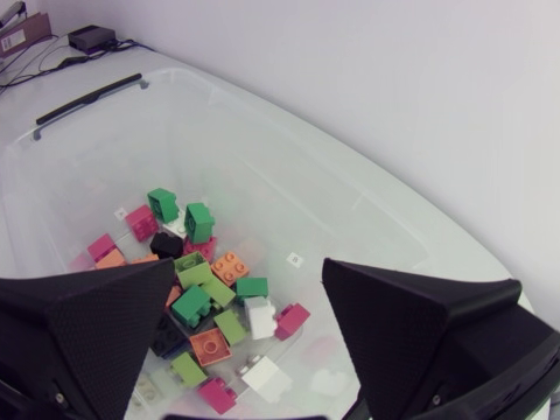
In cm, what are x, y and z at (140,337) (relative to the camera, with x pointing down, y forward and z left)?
(4.2, 7.0, 4.4)

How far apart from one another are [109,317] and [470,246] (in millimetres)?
537

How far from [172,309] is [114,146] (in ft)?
0.544

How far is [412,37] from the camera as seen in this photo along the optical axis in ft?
1.014

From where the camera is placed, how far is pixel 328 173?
179 mm

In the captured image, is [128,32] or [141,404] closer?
[141,404]

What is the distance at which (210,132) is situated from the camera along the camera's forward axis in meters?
0.230

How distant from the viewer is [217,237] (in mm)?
309

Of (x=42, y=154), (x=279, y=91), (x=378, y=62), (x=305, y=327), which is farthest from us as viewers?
(x=279, y=91)

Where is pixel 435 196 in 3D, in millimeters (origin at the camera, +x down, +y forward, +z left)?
(-22, 449, -301)

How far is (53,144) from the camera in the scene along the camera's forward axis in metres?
0.156

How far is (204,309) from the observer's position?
0.722 ft

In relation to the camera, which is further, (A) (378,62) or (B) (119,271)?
(A) (378,62)

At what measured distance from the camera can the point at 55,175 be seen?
173mm

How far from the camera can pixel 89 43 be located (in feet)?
1.821

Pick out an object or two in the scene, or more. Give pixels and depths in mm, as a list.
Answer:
- container (238, 128): 209 mm

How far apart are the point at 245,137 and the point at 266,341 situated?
0.205 metres

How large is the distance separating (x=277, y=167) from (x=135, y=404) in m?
0.267
